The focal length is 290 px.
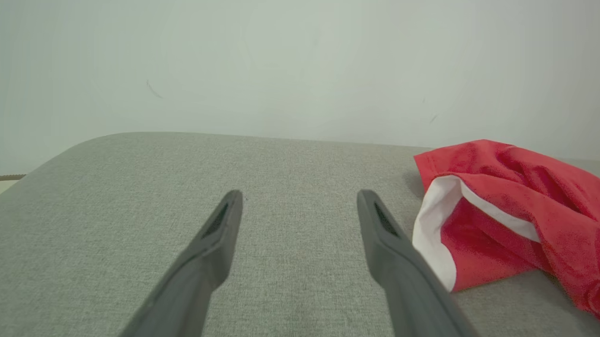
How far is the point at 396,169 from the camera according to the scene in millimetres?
345

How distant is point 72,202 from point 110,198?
0.116 ft

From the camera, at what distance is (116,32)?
0.500 meters

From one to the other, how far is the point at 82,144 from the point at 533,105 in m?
0.804

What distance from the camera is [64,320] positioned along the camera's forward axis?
169 millimetres

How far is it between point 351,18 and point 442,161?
33.1 centimetres

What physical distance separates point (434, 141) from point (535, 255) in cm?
43.2

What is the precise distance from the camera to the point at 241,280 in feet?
0.653

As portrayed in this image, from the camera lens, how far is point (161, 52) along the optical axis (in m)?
0.517

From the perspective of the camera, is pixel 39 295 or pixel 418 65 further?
pixel 418 65

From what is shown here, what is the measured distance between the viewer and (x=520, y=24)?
0.505m

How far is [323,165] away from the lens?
0.347 metres

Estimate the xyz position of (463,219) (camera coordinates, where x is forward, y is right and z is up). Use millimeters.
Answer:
(228, 128, -40)

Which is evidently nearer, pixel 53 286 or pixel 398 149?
pixel 53 286

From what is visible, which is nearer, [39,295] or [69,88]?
[39,295]

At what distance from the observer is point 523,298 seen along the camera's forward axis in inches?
7.90

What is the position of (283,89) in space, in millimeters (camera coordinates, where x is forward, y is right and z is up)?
(553, -32, 150)
